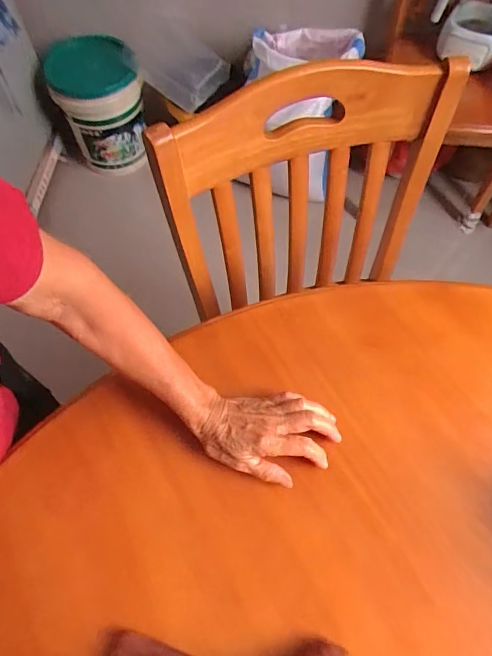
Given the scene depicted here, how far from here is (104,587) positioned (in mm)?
435

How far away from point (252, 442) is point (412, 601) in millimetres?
212

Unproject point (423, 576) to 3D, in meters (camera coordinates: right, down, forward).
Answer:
(0.172, 0.241, 0.446)

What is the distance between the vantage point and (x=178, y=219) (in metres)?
0.61

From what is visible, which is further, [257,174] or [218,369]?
[257,174]

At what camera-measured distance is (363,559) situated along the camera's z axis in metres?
0.45

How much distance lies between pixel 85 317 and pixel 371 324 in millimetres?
340

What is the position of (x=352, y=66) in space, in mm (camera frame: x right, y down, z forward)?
(129, -316, 555)

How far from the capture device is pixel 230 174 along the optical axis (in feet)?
2.02

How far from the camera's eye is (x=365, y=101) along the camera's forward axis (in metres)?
0.59

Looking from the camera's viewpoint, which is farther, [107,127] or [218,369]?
[107,127]

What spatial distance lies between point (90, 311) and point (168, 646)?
0.31 m

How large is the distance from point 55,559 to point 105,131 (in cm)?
135.5

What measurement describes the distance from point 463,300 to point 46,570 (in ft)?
1.81

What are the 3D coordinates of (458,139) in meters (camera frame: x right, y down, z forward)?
(0.575, -0.511, 1.243)

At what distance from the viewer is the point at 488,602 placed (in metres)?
0.44

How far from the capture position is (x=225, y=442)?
46.1 cm

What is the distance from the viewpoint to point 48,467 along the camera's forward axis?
48.8 cm

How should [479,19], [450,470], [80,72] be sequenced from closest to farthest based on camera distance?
1. [450,470]
2. [479,19]
3. [80,72]

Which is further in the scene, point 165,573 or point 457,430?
point 457,430

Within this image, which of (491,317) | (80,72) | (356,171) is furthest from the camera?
(356,171)

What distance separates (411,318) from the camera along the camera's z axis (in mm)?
566

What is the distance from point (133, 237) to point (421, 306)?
1473 millimetres
